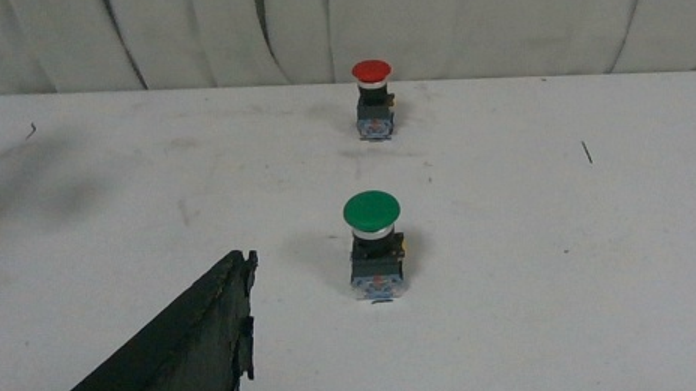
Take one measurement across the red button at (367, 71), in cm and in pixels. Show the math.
Physical span ≈ 3.8 cm
Opposite edges: (351, 71), (390, 71)
Span in the image = 390 - 351 = 39 px
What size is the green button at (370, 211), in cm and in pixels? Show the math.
Physical span ≈ 3.7 cm
Opposite edges: (344, 211), (399, 211)
Span in the image = 399 - 344 = 55 px
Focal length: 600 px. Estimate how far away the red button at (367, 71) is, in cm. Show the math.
Distance from the camera = focal length · physical span / span in the image = 600 · 3.8 / 39 = 58.5 cm
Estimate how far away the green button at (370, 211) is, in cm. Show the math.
Distance from the camera = focal length · physical span / span in the image = 600 · 3.7 / 55 = 40.4 cm
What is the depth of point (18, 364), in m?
0.392
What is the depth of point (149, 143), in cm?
61.9
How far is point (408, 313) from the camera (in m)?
0.420
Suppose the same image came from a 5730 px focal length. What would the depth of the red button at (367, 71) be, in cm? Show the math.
Distance from the camera = focal length · physical span / span in the image = 5730 · 3.8 / 39 = 558.3 cm
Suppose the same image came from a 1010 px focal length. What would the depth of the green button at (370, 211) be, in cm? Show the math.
Distance from the camera = focal length · physical span / span in the image = 1010 · 3.7 / 55 = 67.9 cm
